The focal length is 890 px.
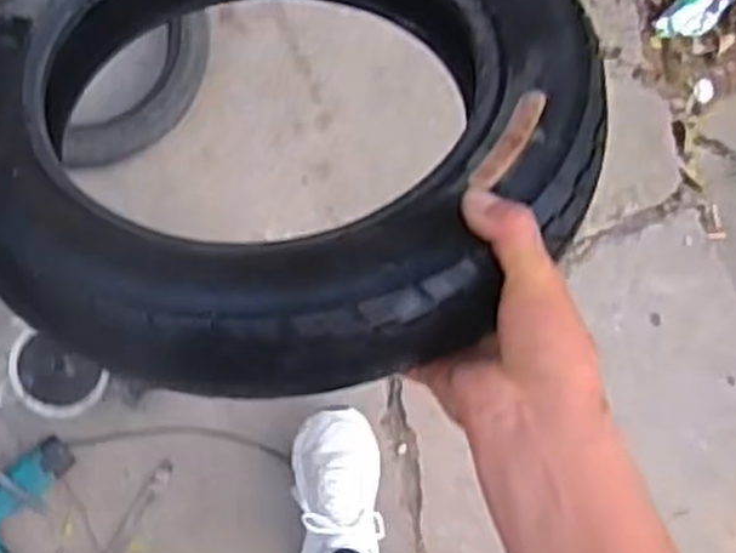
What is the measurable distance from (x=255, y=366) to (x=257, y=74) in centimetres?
83.6

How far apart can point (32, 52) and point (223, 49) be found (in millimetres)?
680

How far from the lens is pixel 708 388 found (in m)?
1.40

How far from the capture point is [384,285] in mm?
426

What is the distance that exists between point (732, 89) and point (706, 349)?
41.8cm

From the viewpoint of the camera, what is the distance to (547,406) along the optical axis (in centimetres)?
40.6

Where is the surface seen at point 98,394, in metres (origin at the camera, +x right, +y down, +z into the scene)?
(-0.330, 0.145, 1.053)

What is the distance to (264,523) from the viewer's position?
1.13 metres

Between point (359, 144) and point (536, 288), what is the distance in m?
0.83

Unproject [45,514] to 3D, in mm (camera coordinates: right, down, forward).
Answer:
(-395, 293, 1034)

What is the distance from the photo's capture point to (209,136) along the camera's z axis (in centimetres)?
117.5

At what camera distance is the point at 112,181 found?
3.657 ft

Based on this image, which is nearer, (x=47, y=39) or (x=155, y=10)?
(x=47, y=39)

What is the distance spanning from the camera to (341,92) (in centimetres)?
122.3

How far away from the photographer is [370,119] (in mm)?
1230

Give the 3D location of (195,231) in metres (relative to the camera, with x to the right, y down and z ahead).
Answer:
(-0.232, -0.061, 1.178)

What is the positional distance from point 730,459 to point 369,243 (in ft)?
3.70

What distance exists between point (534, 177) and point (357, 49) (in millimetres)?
806

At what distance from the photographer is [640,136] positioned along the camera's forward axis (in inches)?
56.14
